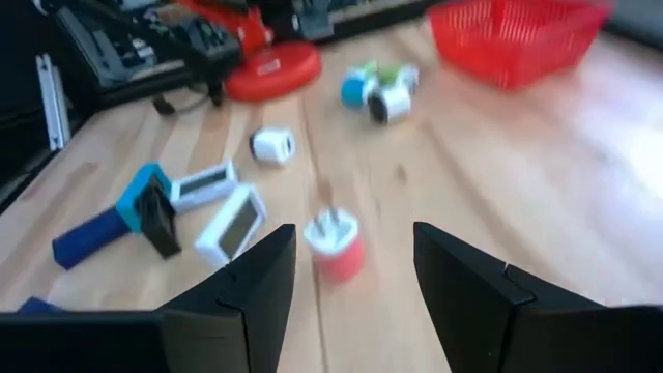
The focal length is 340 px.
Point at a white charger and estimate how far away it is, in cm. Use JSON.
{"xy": [222, 242], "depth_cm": 23.6}
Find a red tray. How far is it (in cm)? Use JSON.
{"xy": [508, 26], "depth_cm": 42.0}
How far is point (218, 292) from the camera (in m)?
0.06
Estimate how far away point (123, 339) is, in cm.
3.5
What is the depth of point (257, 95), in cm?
45.6
